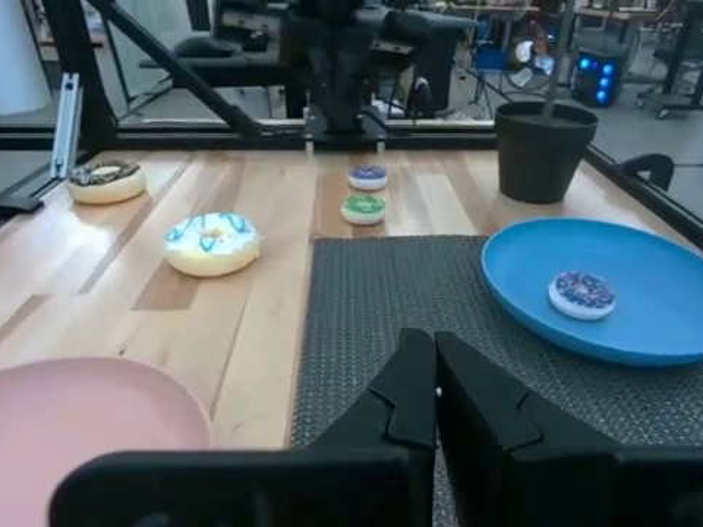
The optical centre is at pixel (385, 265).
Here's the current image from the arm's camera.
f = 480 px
### Starting at the gripper's fingertips, how far do you go along each camera axis (x forward, y left, z up) to get to the tiny blue donut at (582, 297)? Answer in millimetres as x, y, z.
[268, -144, -4]

